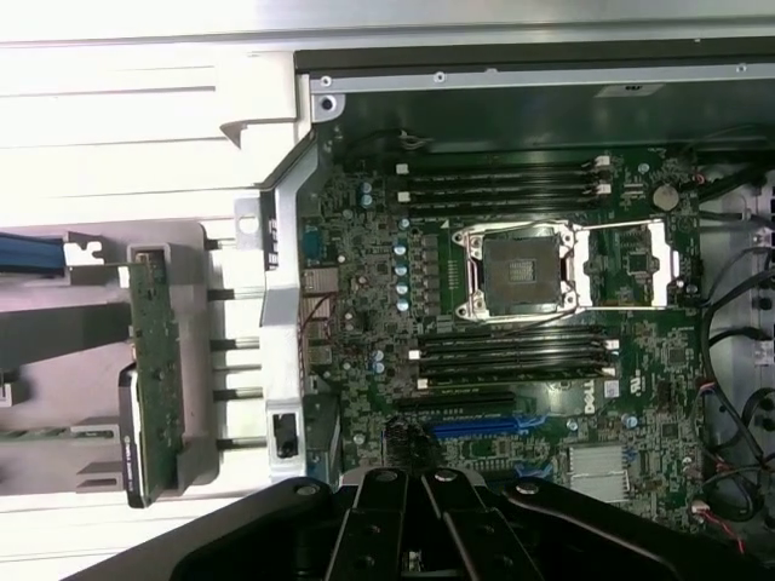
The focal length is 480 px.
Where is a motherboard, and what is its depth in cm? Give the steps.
Position in the image: (501, 301)
Edges: (498, 154), (502, 482)
Span in the image = √((502 - 498)² + (482 - 154)²) = 328 px
Physical span ≈ 25.0 cm
Distance from the camera = focal length · physical span / span in the image = 480 · 25.0 / 328 = 36.6 cm
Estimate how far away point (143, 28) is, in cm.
36.6
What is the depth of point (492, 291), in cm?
36.0
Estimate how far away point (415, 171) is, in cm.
35.1
